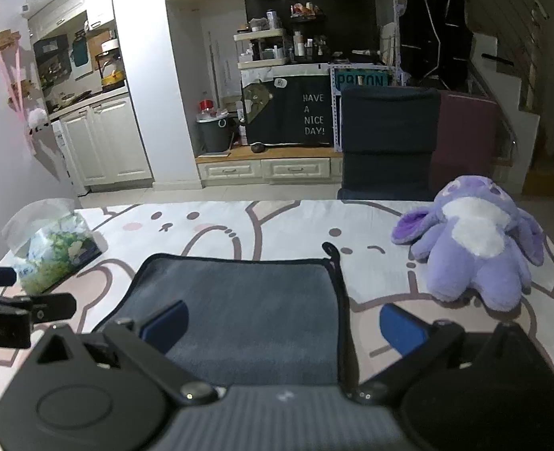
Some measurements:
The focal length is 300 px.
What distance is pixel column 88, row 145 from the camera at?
About 219.8 centimeters.
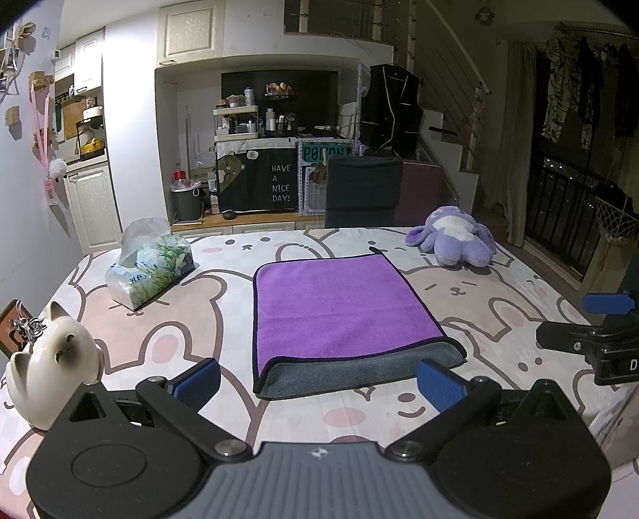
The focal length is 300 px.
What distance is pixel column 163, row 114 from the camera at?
About 168.6 centimeters.
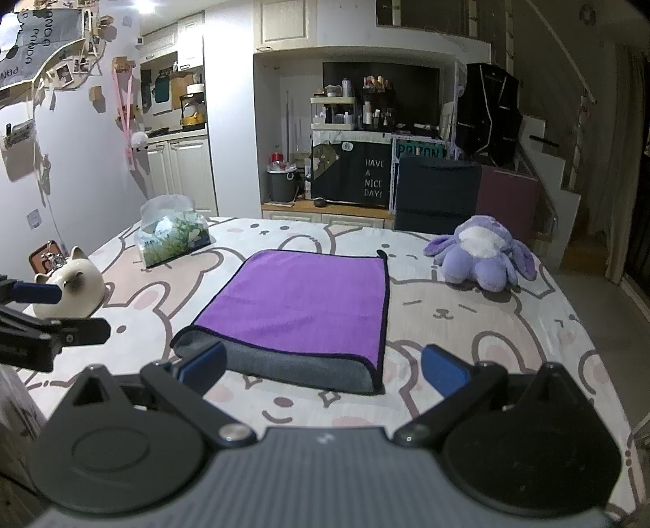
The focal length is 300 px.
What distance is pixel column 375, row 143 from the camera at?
About 201.3 centimeters.
